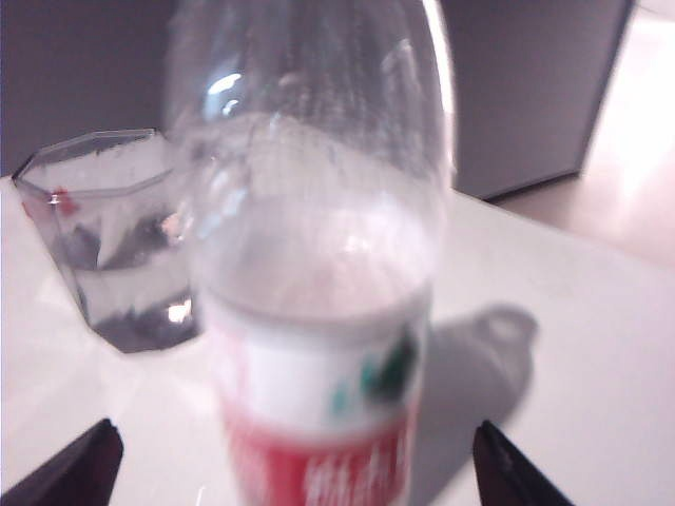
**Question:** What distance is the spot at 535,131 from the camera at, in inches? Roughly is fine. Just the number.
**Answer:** 83

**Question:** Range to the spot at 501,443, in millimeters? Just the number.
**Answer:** 94

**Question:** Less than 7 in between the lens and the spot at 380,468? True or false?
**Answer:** True

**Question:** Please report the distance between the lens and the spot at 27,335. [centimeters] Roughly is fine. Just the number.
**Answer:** 29

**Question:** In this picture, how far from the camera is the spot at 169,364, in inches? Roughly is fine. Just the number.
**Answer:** 11

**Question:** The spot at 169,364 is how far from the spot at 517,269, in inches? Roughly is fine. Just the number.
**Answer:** 9

